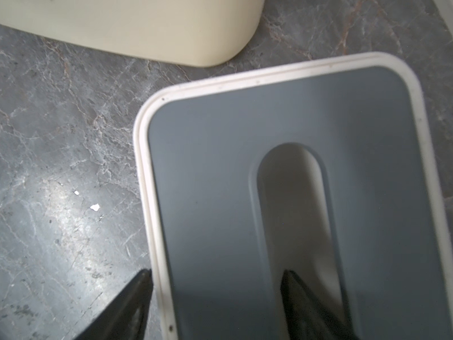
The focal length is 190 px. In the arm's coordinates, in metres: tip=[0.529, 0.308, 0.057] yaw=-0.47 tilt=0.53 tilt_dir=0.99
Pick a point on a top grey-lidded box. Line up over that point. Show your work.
Top grey-lidded box: pixel (343, 105)
Going straight down, the gripper lands at: (221, 279)
Error right in the image ≈ 0.051 m
Error up in the image ≈ 0.075 m
Image right, in the arm's axes = (cos(yaw), sin(yaw)) = (cos(-0.47), sin(-0.47)) = (0.892, -0.453)
Image up, in the arm's axes = (-sin(yaw), cos(yaw)) = (0.453, 0.892)
Move = error right × image right + error up × image up = 0.051 × (0.892, -0.453) + 0.075 × (0.453, 0.892) = (0.079, 0.044) m
Target = tip + move = (0.529, 0.308) + (0.079, 0.044) = (0.608, 0.352) m
Length of the move = √(0.079² + 0.044²) = 0.090 m
Lined up already (within 0.02 m)? 0.090 ≥ 0.02, so no
